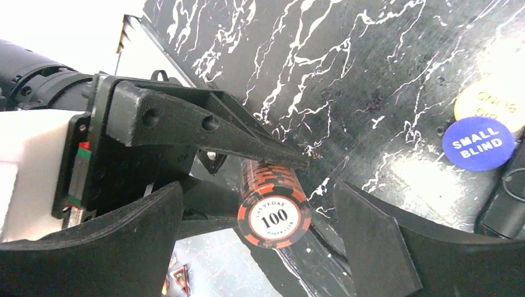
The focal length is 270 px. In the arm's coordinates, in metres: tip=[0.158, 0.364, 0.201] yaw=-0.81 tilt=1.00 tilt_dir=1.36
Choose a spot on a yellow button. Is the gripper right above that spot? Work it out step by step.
Yellow button: pixel (491, 99)
Spot straight below the gripper: (250, 182)
Offset right in the picture ≈ 0.101 m
Offset up in the picture ≈ 0.053 m
Picture right, in the arm's axes = (cos(yaw), sin(yaw)) = (cos(-0.81), sin(-0.81)) = (0.689, -0.724)
Picture up, in the arm's axes = (-sin(yaw), cos(yaw)) = (0.724, 0.689)
Move = offset right × picture right + offset up × picture up = 0.101 × (0.689, -0.724) + 0.053 × (0.724, 0.689) = (0.108, -0.037) m
Goal = tip + move = (0.158, 0.364) + (0.108, -0.037) = (0.266, 0.327) m
Distance to move = √(0.108² + (-0.037)²) = 0.114 m
Lined up (within 0.02 m)? 0.114 ≥ 0.02, so no
